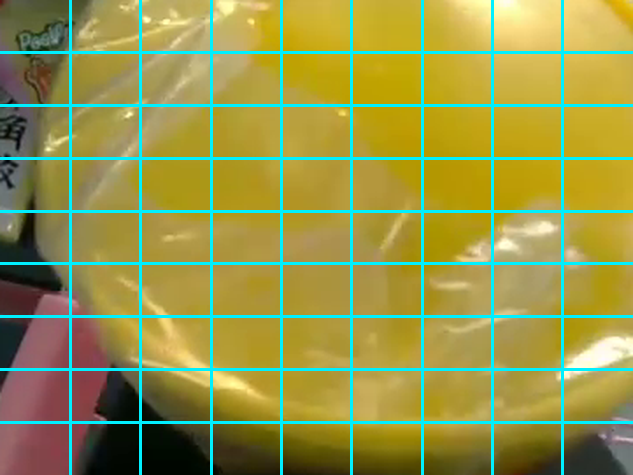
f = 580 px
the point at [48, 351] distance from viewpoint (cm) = 15.1
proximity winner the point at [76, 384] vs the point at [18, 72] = point at [76, 384]
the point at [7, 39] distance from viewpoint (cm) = 32.5
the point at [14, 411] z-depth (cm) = 14.4
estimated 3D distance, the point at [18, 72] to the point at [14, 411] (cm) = 26.2
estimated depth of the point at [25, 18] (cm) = 31.7
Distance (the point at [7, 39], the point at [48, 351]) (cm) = 25.3
